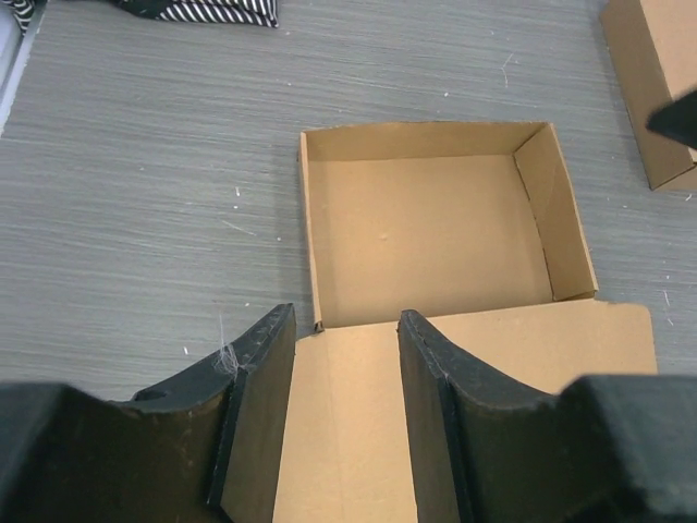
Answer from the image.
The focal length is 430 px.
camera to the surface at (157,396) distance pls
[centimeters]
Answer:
7.3 cm
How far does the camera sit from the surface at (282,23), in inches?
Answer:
19.9 in
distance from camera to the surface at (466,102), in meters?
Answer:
0.504 m
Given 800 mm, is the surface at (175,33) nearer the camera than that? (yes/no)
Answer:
yes
